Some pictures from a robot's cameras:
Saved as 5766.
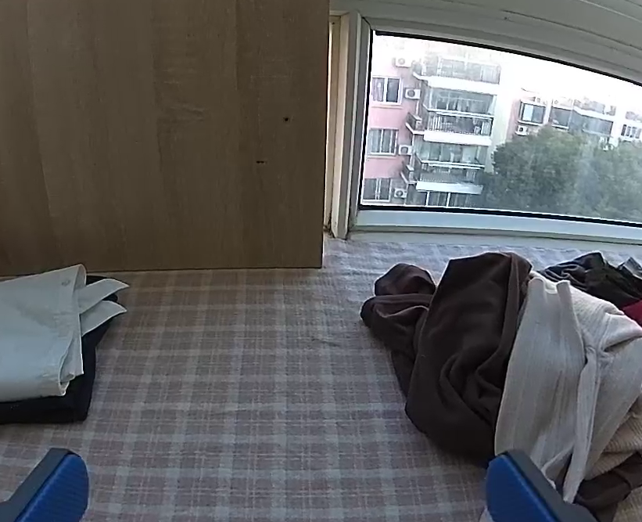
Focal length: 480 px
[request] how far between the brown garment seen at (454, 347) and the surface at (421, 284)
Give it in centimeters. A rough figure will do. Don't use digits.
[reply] Sixteen centimetres
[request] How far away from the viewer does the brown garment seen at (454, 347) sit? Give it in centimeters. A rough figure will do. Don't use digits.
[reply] Forty-four centimetres
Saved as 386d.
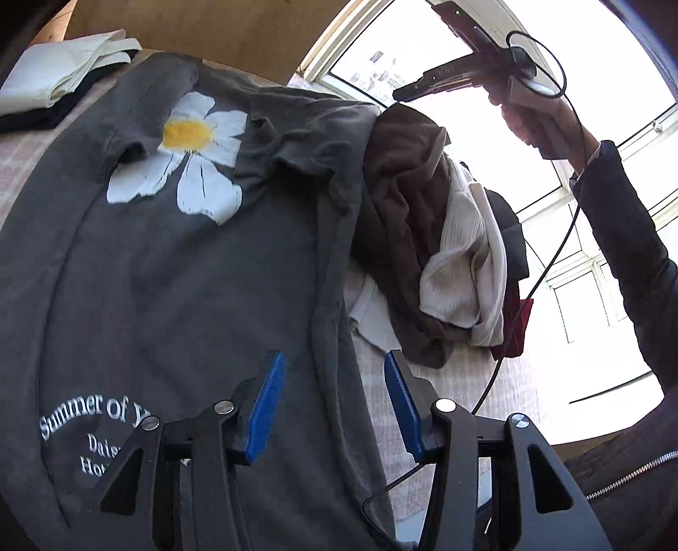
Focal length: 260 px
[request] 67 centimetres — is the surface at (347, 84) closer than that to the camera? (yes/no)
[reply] Yes
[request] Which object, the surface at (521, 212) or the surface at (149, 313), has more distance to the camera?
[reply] The surface at (521, 212)
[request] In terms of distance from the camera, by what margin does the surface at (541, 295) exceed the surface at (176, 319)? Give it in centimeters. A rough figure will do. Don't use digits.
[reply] Sixty-six centimetres
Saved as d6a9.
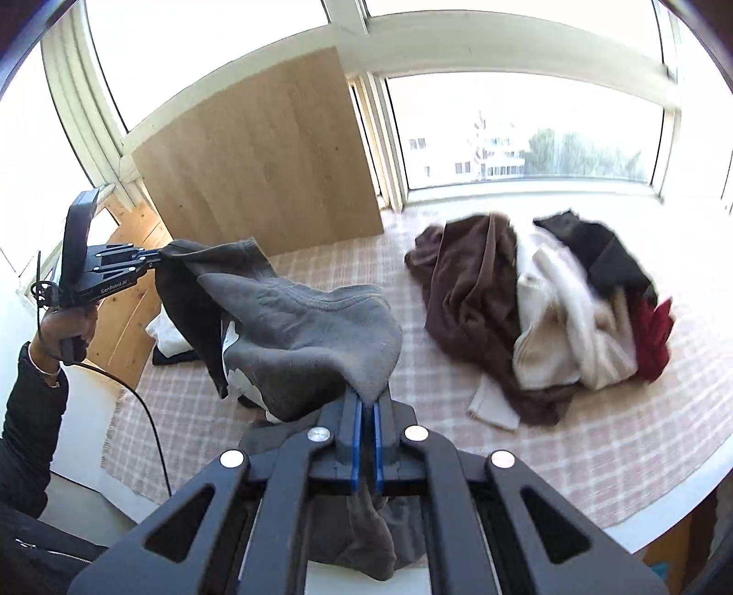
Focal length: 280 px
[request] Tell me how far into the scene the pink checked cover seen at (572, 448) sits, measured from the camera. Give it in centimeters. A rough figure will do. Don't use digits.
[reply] Twenty-four centimetres
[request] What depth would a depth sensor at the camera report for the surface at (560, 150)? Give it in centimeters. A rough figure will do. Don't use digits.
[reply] Fifty-five centimetres
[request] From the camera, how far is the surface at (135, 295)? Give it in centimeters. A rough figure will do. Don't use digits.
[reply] Fifty-three centimetres
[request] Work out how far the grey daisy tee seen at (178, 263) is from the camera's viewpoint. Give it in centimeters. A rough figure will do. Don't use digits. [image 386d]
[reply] Sixteen centimetres
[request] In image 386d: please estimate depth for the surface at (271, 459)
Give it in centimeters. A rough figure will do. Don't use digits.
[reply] Fourteen centimetres
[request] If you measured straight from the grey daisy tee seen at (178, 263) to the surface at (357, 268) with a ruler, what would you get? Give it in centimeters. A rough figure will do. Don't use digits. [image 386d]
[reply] Sixteen centimetres
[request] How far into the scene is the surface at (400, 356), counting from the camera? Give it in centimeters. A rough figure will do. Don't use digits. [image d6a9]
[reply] Forty-three centimetres
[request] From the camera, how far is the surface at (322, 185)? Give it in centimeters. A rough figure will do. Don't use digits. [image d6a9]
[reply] Fifty-six centimetres
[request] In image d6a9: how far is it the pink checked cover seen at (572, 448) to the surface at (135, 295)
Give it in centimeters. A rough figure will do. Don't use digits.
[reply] Ninety-one centimetres
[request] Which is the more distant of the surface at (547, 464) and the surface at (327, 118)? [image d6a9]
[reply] The surface at (327, 118)
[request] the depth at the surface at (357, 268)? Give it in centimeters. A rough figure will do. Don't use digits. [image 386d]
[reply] Twenty-four centimetres
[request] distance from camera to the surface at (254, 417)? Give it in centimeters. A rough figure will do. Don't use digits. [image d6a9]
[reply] Thirty-nine centimetres
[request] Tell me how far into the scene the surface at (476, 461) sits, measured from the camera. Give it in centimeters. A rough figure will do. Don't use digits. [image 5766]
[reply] Forty centimetres
